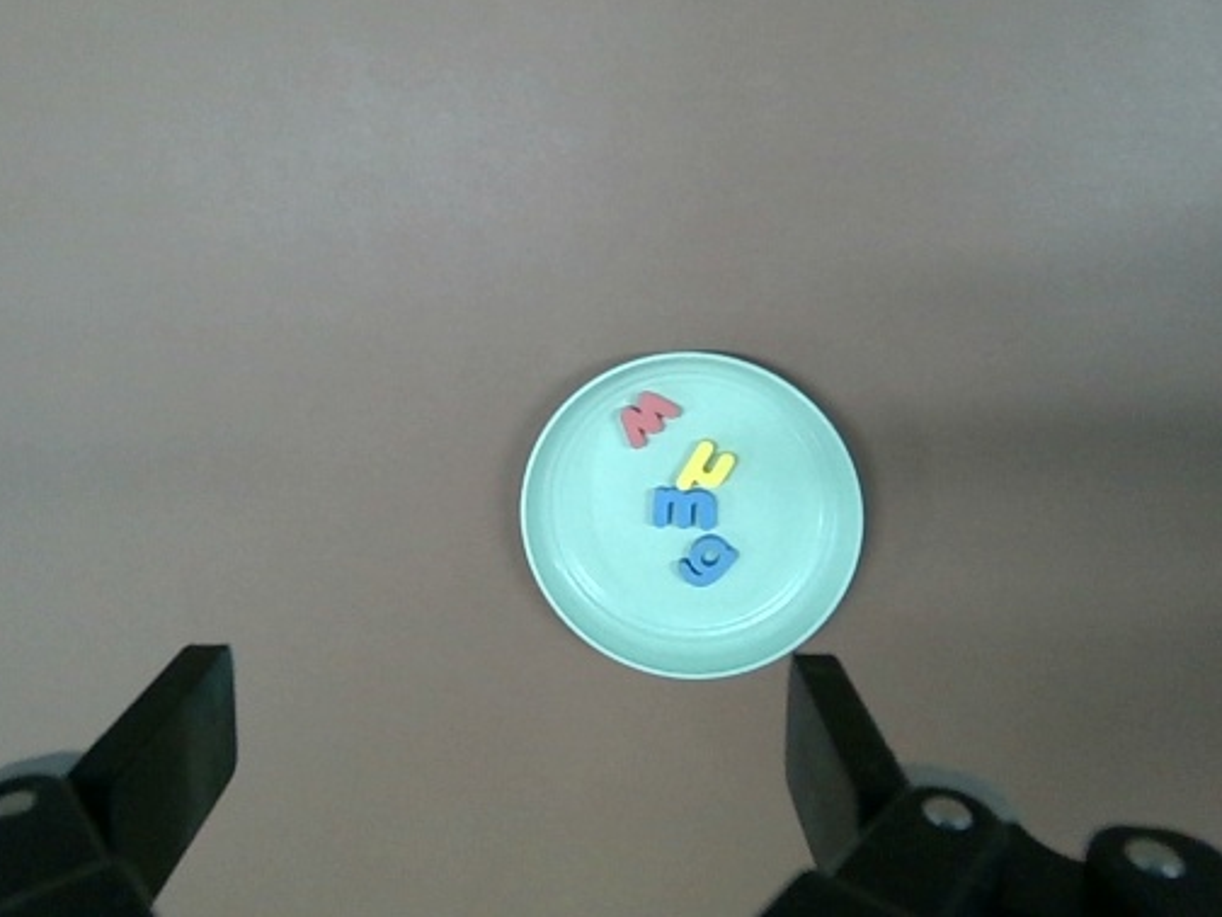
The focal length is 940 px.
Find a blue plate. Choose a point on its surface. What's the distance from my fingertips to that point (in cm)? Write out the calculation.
Where the fingertips would meet: pixel (513, 700), depth ~ 16.4 cm
Blue plate: pixel (714, 600), depth ~ 57.7 cm
Ahead = object depth - fingertip depth = 57.7 - 16.4 = 41.3 cm
Right of the fingertips ~ 9.7 cm
Down from the fingertips ~ 9.4 cm
Total distance = sqrt(ahead**2 + right**2 + down**2) = sqrt(41.3**2 + 9.7**2 + 9.4**2) = 43.5 cm
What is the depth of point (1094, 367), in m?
0.535
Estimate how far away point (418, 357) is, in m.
0.587
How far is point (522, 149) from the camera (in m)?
0.560
